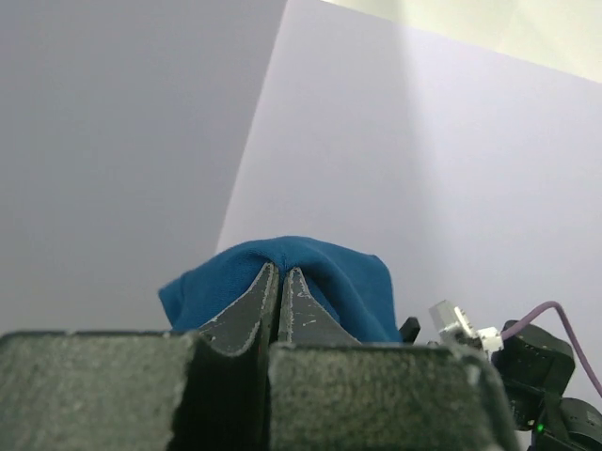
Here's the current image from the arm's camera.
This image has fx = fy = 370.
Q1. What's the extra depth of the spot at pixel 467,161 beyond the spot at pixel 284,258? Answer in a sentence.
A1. The extra depth of the spot at pixel 467,161 over the spot at pixel 284,258 is 57.2 cm.

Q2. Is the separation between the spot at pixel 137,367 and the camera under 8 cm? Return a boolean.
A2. true

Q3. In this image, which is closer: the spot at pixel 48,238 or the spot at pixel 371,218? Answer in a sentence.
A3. From the camera's viewpoint, the closer of the spot at pixel 48,238 and the spot at pixel 371,218 is the spot at pixel 48,238.

